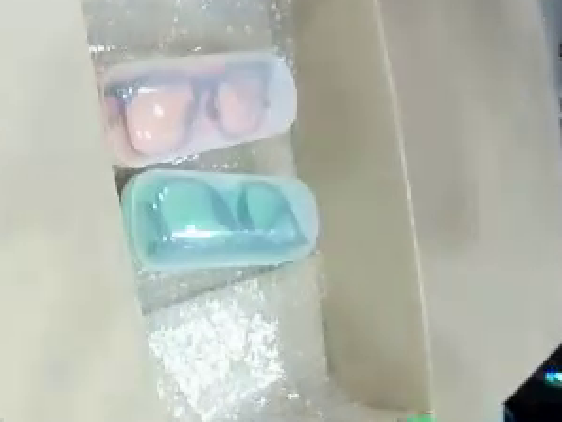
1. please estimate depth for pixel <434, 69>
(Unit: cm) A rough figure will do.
73 cm
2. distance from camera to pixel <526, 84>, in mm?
1009 mm
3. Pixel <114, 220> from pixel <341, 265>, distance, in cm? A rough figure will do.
26 cm
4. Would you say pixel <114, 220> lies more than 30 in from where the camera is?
No
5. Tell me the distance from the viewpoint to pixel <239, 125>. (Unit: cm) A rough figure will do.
44 cm
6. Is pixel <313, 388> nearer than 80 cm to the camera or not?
Yes
